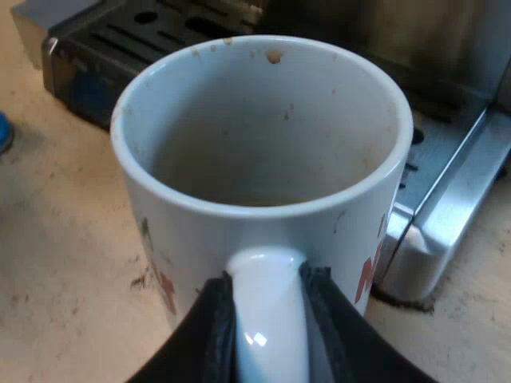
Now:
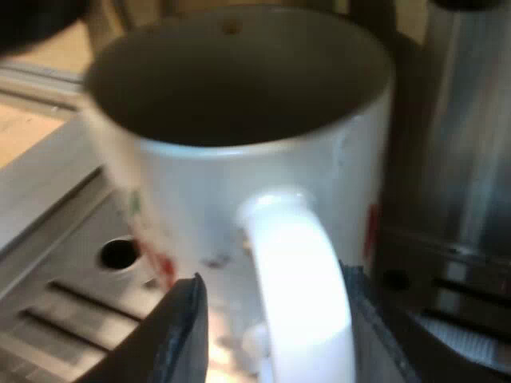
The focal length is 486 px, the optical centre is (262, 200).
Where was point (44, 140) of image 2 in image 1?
out of view
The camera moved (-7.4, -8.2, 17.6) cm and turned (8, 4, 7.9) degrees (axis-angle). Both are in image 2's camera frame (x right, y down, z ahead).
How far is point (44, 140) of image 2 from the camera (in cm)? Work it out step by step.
In image 1: out of view, so can't triangulate
Depth ≈ 30.5 cm
